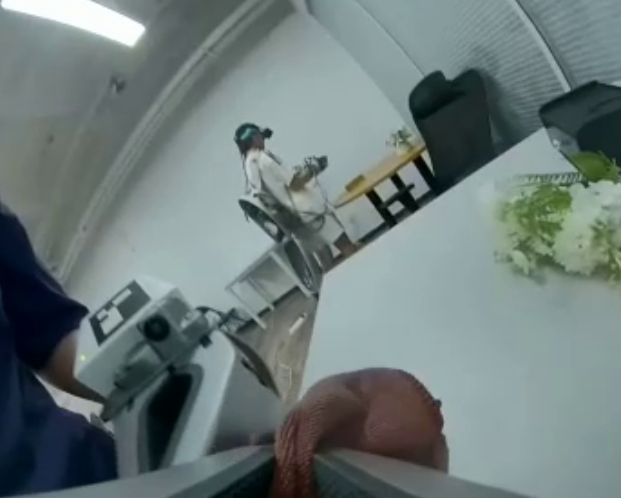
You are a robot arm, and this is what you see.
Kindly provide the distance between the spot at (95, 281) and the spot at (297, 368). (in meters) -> Close to 3.984 meters.
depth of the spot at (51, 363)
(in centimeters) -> Its depth is about 21.6 centimeters.
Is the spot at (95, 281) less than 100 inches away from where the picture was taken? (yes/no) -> No
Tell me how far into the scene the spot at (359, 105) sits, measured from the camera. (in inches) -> I'd estimate 111.0 inches.
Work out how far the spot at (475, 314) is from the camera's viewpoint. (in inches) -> Close to 10.5 inches.
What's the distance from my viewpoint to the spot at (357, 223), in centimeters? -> That's 302.9 centimeters.
